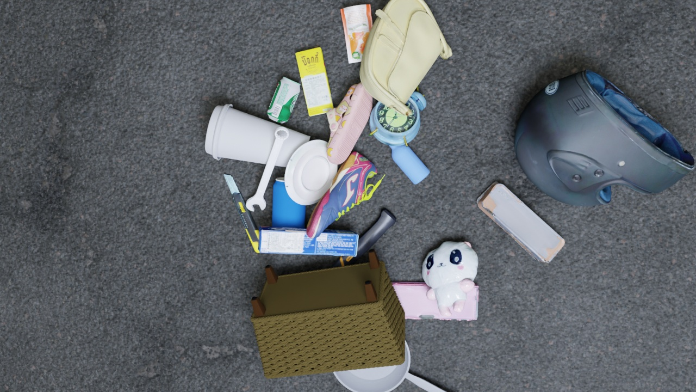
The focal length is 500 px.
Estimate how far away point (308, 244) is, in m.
1.12
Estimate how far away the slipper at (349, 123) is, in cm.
114.6
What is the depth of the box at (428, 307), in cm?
122.2
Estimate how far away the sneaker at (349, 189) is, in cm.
112.7
